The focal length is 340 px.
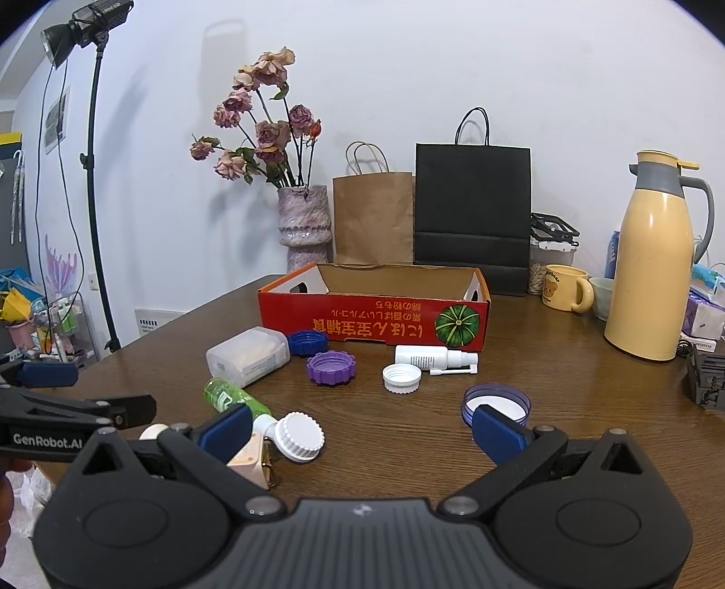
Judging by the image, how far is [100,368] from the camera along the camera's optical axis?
0.409 m

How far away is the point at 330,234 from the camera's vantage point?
2.740 feet

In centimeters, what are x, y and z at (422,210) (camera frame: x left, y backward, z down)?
(-12.7, -69.9, -25.5)

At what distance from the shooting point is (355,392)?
0.359 m

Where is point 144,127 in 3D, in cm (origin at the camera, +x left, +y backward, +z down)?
(84.5, -92.1, -77.4)

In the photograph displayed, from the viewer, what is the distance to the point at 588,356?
0.409 m

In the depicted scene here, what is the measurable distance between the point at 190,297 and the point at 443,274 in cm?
93.3

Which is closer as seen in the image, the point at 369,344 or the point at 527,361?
the point at 527,361

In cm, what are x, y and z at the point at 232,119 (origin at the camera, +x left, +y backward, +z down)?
(32.7, -67.6, -51.8)

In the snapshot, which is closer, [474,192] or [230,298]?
[474,192]

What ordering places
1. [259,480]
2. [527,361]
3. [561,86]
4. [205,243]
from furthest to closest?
[205,243] → [561,86] → [527,361] → [259,480]

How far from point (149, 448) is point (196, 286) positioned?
1174 millimetres

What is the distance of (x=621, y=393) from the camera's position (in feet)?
1.036

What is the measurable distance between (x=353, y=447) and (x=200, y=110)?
1133 mm

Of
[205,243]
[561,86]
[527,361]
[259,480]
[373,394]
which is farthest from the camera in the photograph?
[205,243]

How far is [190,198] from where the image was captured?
97.9 centimetres

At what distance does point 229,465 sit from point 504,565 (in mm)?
213

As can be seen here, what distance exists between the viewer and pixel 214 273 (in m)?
1.057

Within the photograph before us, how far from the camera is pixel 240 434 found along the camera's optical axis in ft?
0.380

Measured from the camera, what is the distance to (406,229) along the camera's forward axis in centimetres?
76.3

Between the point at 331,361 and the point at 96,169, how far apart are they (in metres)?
1.575

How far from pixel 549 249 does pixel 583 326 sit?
8.08 inches
